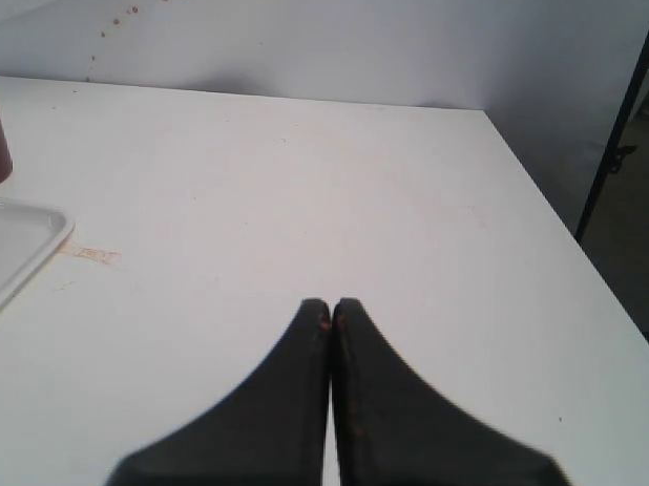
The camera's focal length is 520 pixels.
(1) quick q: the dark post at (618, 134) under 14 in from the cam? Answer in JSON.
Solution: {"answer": false}
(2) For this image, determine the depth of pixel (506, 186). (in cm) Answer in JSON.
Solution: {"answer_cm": 55.0}
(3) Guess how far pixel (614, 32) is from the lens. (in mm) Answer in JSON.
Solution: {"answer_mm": 618}
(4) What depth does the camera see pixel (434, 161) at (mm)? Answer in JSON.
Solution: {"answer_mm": 579}
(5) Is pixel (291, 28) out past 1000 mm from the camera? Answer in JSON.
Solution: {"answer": false}
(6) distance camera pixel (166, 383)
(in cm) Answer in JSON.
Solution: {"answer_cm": 31.5}
